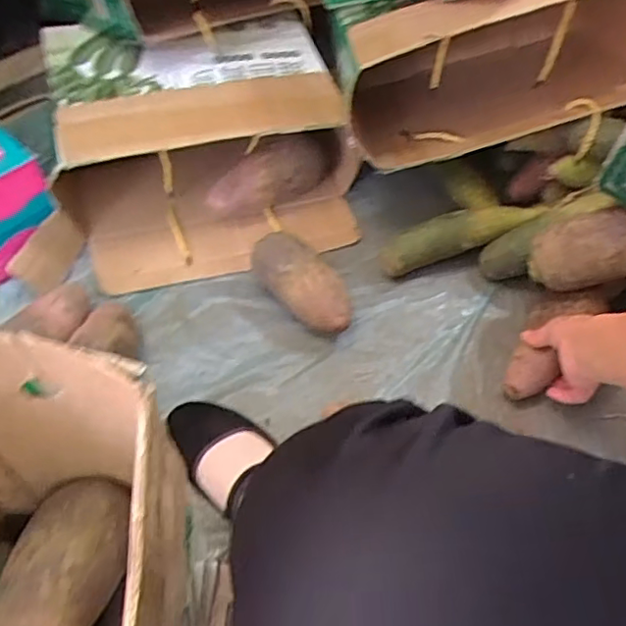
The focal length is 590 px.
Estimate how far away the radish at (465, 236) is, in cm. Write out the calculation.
Edges: (382, 267), (546, 206)
Actual span ~ 22.5 cm
Span in the image = sqrt((546 - 382)**2 + (267 - 206)**2) = 175 px
Depth = focal length * actual span / span in the image = 590 * 22.5 / 175 = 75.9 cm
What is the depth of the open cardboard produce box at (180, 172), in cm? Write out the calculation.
Edges: (52, 190), (348, 120)
Actual span ~ 39.4 cm
Span in the image = sqrt((348 - 52)**2 + (190 - 120)**2) = 304 px
Depth = focal length * actual span / span in the image = 590 * 39.4 / 304 = 76.5 cm
